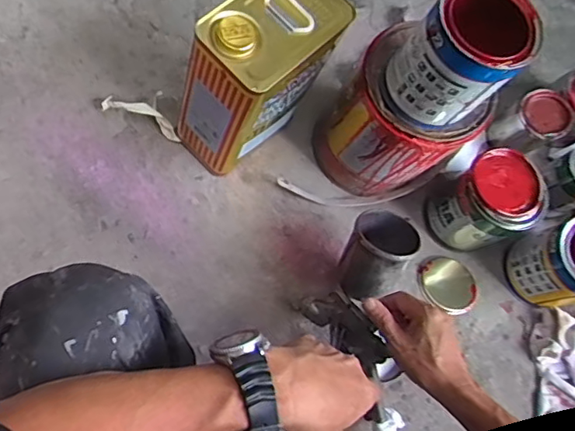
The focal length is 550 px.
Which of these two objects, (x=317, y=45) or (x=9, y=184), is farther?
(x=9, y=184)

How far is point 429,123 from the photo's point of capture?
24.72 inches

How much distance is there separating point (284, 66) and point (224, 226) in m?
0.27

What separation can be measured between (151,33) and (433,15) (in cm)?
45.4

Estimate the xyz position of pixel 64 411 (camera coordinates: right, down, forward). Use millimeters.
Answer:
(-143, 126, 343)

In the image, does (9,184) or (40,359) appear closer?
(40,359)

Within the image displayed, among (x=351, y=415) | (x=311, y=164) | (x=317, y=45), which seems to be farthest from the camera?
(x=311, y=164)

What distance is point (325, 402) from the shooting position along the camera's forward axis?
0.41m

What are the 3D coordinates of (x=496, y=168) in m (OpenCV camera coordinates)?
(0.260, -0.060, 0.740)

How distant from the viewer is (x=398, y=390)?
75.5cm

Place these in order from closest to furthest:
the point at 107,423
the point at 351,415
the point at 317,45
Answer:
the point at 107,423
the point at 351,415
the point at 317,45

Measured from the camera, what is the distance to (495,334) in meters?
0.80

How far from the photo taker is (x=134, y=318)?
40.8cm

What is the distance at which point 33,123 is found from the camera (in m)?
0.76

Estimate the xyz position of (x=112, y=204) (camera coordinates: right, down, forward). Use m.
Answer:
(-0.246, -0.015, 0.755)

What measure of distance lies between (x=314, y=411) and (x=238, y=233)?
0.40 metres

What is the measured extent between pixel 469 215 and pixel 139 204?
43.8 centimetres

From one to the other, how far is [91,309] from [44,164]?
441 mm

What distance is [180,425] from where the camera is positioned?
36.2 cm

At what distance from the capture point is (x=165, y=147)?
78.1 centimetres

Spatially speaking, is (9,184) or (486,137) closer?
(9,184)

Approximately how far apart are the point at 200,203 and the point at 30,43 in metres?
0.36

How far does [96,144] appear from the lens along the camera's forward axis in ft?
2.52
